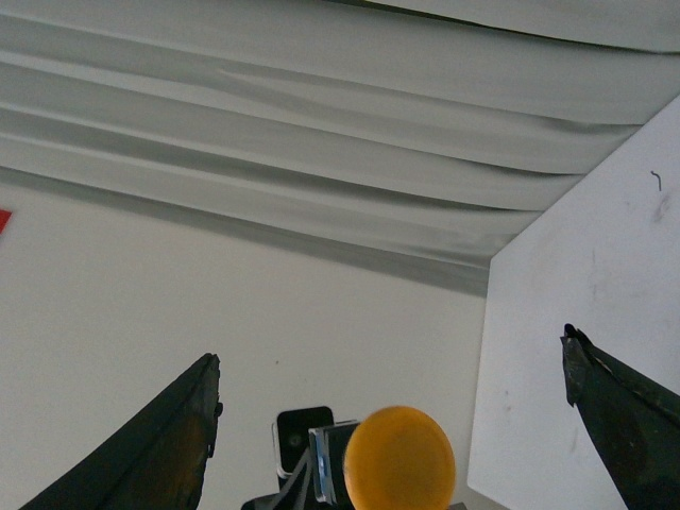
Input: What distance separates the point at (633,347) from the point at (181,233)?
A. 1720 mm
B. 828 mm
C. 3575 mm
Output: B. 828 mm
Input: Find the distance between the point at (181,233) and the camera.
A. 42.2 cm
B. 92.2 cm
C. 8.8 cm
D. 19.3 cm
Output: B. 92.2 cm
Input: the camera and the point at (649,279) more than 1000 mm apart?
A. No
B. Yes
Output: A. No
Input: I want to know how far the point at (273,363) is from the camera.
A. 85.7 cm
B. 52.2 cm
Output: A. 85.7 cm
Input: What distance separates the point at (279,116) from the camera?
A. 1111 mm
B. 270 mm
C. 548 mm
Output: C. 548 mm
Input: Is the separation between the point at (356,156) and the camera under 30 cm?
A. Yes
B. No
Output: B. No
